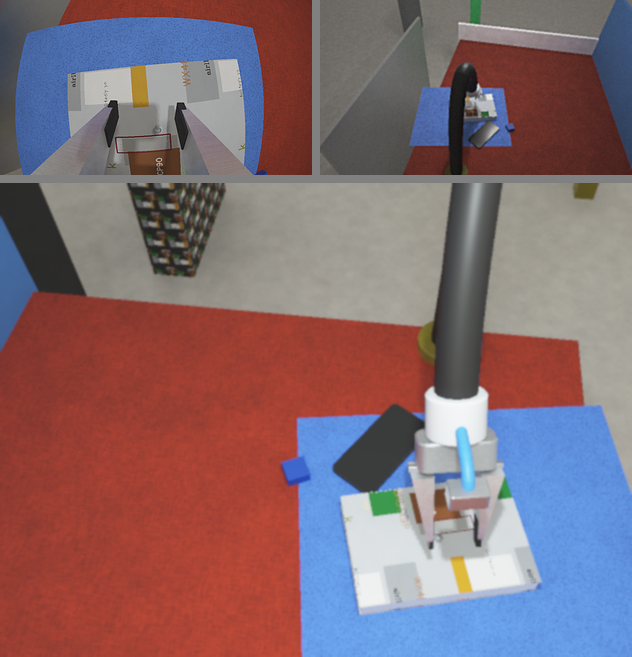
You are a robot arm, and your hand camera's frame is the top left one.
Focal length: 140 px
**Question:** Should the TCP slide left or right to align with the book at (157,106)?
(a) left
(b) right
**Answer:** b

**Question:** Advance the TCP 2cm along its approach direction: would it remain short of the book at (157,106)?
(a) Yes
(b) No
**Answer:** a

